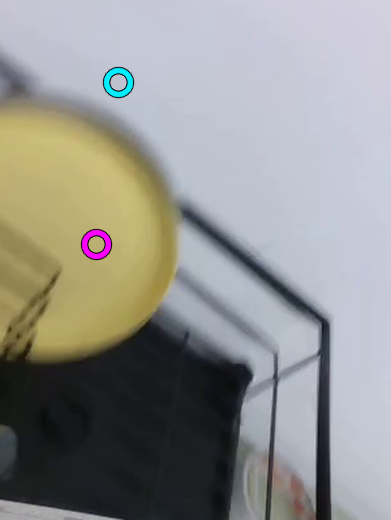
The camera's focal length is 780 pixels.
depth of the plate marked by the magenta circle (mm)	528
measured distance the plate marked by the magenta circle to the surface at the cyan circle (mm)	123
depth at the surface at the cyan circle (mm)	561
